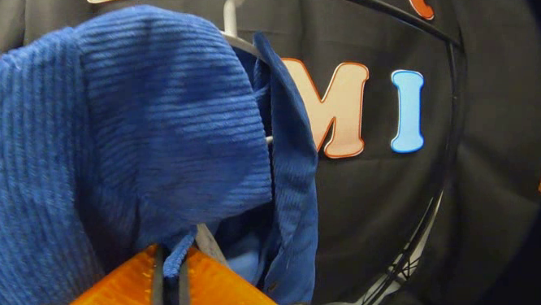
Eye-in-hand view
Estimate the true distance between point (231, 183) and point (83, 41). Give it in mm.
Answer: around 88 mm
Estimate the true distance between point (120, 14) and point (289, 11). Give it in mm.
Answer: around 653 mm
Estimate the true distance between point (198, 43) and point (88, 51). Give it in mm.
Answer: around 43 mm
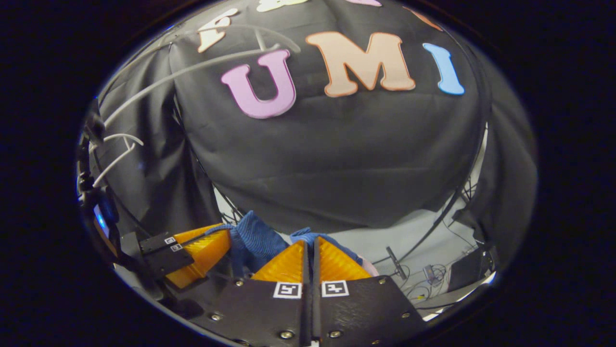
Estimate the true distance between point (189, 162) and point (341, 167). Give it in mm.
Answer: around 742 mm
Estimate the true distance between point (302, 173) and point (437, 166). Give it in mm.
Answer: around 667 mm
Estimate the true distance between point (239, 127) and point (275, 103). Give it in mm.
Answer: around 187 mm
